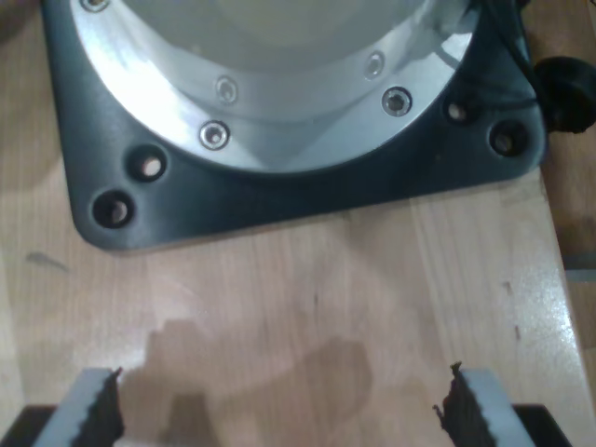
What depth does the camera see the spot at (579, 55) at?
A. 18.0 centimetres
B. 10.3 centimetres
A
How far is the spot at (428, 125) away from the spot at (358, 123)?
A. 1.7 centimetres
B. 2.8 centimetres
B
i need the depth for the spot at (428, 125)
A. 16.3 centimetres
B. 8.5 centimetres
A
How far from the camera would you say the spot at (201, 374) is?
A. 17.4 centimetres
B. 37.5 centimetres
A
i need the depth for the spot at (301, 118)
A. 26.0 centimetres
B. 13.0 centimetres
B
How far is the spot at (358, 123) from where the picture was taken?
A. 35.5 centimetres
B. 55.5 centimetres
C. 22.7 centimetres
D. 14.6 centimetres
D
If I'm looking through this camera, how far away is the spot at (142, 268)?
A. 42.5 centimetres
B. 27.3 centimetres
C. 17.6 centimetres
C
